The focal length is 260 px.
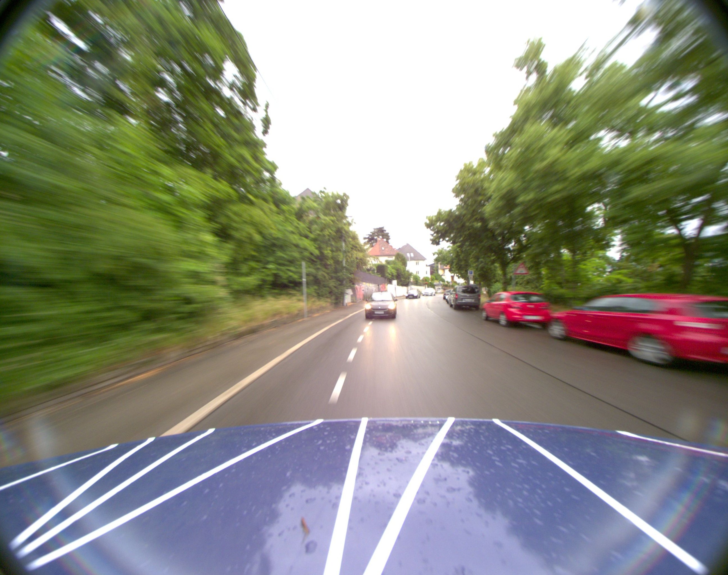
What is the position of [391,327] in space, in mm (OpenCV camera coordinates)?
(1157, 1670, 11483)

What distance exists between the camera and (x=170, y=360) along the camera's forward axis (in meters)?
5.36

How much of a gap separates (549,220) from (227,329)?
1303cm

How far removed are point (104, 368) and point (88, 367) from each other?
470 millimetres

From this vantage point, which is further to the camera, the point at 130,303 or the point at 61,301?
the point at 130,303

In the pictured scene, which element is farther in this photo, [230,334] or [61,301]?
[230,334]

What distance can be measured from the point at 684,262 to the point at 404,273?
39.5m

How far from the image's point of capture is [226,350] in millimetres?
7122

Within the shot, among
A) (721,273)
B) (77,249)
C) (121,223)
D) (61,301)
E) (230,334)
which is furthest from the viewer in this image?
(721,273)

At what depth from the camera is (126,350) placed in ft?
14.5

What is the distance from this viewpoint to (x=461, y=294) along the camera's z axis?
1934 centimetres

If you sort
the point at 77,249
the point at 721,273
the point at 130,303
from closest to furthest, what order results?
1. the point at 77,249
2. the point at 130,303
3. the point at 721,273

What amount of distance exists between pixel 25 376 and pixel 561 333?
10905 millimetres

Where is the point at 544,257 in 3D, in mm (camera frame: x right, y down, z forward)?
(8348, -1537, 11909)

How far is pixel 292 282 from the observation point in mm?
16375

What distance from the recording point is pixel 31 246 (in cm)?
350

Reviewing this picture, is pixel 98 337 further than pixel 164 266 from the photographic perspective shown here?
No

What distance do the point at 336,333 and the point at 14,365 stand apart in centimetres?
745

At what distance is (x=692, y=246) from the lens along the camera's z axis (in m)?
12.1

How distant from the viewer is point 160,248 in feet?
16.4

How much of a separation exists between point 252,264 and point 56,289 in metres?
8.55

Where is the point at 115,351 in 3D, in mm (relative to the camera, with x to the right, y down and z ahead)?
(-4304, 1042, 4392)

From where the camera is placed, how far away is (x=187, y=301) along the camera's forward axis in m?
5.65
